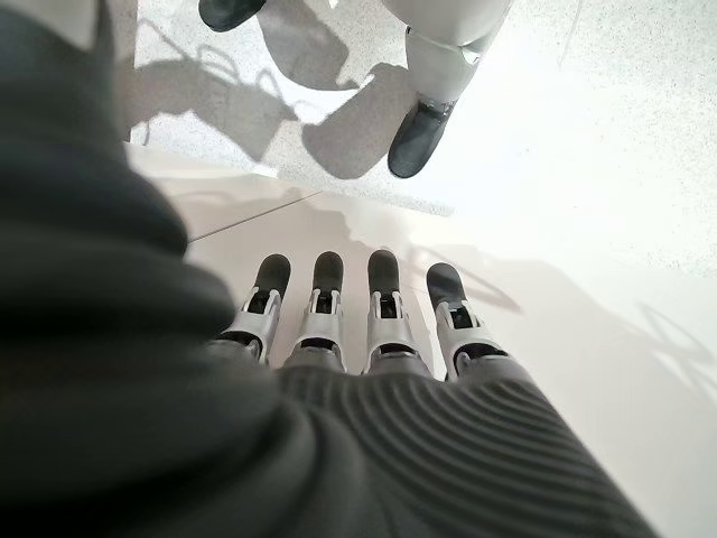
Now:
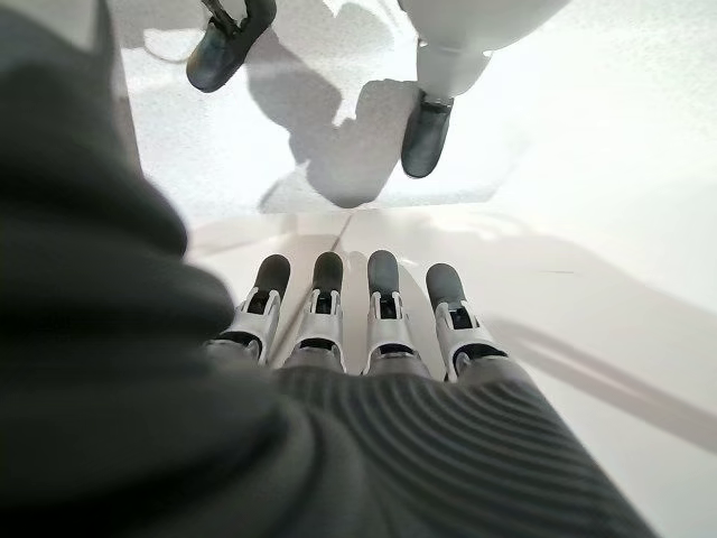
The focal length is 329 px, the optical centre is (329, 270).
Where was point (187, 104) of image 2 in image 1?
[193, 38]
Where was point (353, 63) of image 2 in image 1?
[367, 43]
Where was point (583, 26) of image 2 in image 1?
[600, 72]
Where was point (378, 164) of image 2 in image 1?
[365, 153]
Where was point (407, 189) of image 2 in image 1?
[388, 186]
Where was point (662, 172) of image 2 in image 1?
[633, 237]
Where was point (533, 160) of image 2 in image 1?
[515, 192]
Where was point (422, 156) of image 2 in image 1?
[409, 157]
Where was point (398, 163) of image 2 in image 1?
[384, 158]
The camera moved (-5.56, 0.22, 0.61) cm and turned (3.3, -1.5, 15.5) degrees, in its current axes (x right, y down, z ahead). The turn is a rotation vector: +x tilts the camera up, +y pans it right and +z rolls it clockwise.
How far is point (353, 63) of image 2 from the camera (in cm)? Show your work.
Same point in image 1: (367, 43)
Lens distortion: small
Without the rotation = (367, 43) rotated by (-3.3, 1.5, -15.5) degrees = (317, 67)
Disparity in x = 317 − 353 = -36 px
Pixels from centre = 317 − 329 = -12 px
Depth = (focal length × move right − pixels from centre × move ahead) / disparity = (329 × (-5.56) − (-12) × 0.61) / (-36) = (-1829.24 − (-7.32)) / (-36) = -1821.92 / (-36) = 50.6 cm
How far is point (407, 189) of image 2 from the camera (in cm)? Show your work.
Same point in image 1: (388, 186)
Lens distortion: small
Without the rotation = (388, 186) rotated by (-3.3, 1.5, -15.5) degrees = (374, 192)
Disparity in x = 374 − 407 = -33 px
Pixels from centre = 374 − 329 = 45 px
Depth = (focal length × move right − pixels from centre × move ahead) / disparity = (329 × (-5.56) − 45 × 0.61) / (-33) = (-1829.24 − 27.45) / (-33) = -1856.69 / (-33) = 56.3 cm
